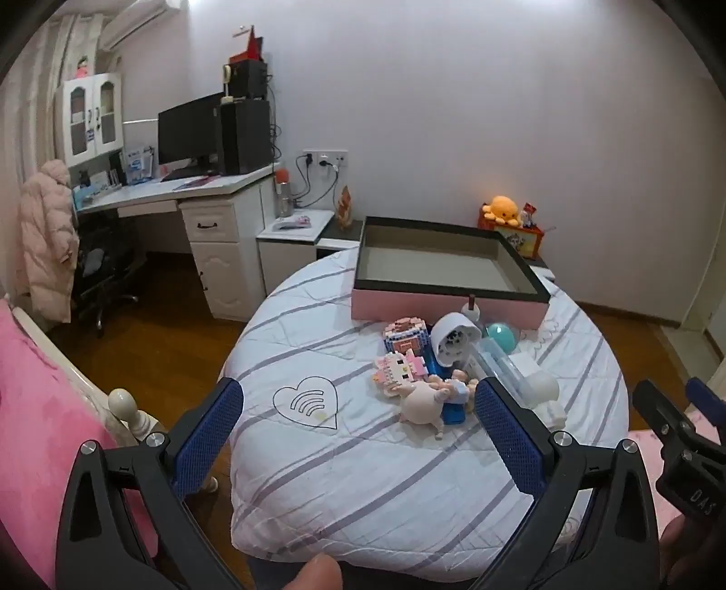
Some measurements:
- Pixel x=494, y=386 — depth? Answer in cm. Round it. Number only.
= 9
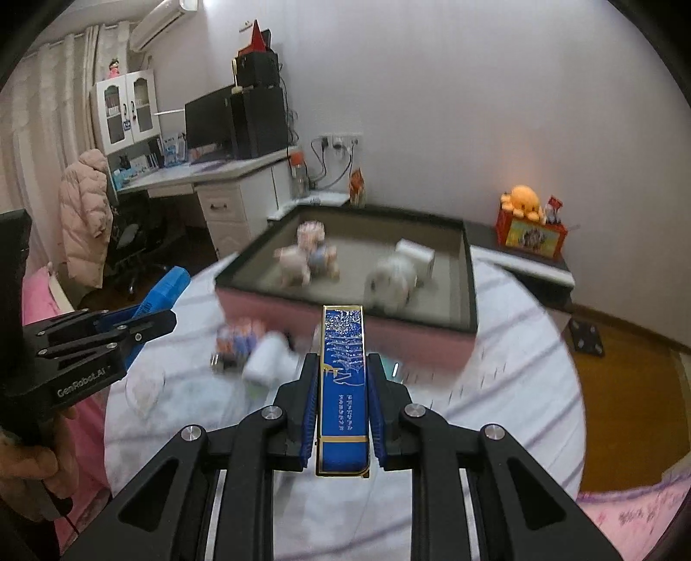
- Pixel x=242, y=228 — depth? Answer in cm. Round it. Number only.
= 116
